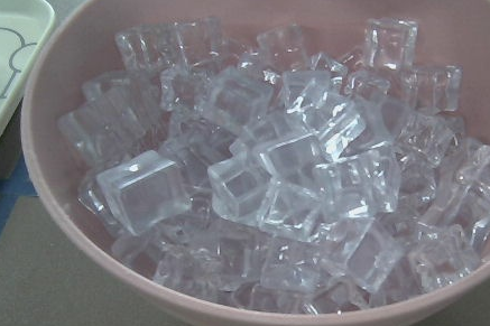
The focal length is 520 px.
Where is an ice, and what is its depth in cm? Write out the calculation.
Location: (144, 192)
Edge pixels: (110, 207), (180, 175)
Size in pixels = sqrt((180 - 110)^2 + (207 - 175)^2) = 77 px
Real size: about 2.7 cm
Depth = focal length * real size / size in pixels = 520 * 2.7 / 77 = 18.2 cm
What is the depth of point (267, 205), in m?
0.193
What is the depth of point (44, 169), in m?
0.171
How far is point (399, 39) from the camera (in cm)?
25.8
